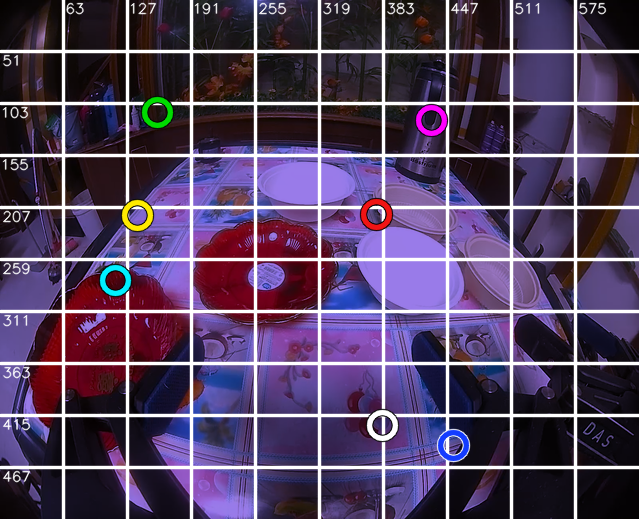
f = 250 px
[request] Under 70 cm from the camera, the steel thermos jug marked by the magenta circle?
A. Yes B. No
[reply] A.
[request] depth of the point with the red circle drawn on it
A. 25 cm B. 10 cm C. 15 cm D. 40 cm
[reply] D.
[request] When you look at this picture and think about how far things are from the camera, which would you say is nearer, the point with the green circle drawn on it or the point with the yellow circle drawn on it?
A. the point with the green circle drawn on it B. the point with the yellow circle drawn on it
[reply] B.
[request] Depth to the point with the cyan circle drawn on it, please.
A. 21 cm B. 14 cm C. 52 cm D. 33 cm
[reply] A.
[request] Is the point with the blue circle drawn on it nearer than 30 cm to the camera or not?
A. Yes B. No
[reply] A.
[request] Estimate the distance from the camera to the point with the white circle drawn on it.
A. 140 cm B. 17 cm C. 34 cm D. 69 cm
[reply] B.
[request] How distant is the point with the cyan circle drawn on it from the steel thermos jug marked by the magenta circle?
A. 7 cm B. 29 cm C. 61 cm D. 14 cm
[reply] C.
